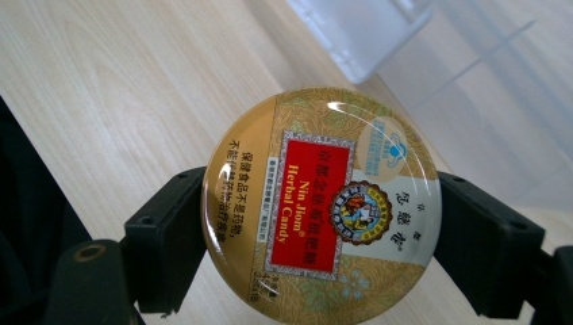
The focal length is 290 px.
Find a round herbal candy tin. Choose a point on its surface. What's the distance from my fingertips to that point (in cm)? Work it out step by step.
Where the fingertips would meet: at (309, 179), depth ~ 11.2 cm
Round herbal candy tin: at (323, 199), depth ~ 7.2 cm
Ahead = object depth - fingertip depth = 7.2 - 11.2 = -4.0 cm
Right of the fingertips ~ 0.0 cm
Down from the fingertips ~ 0.3 cm
Distance = sqrt(ahead**2 + right**2 + down**2) = sqrt((-4.0)**2 + 0.0**2 + 0.3**2) = 4.0 cm
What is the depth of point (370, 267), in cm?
7.2
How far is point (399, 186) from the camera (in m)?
0.07
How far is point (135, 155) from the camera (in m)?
0.21
